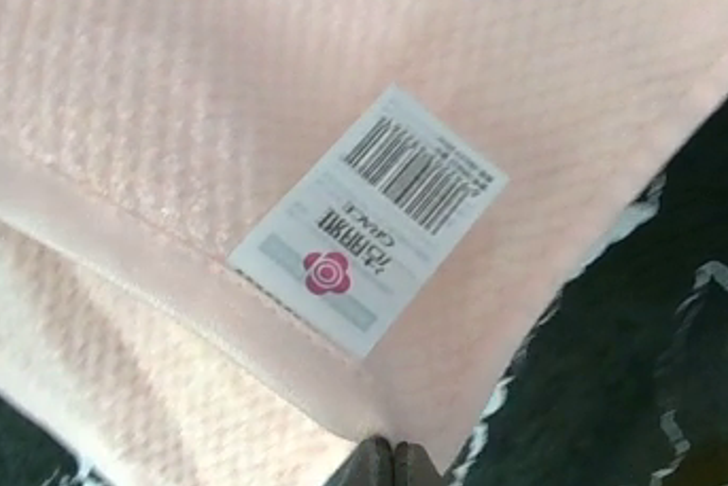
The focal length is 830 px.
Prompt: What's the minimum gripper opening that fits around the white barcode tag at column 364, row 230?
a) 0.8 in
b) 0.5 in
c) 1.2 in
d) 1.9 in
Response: c)

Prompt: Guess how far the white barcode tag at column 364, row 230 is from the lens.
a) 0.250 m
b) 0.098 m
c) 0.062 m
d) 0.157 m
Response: d)

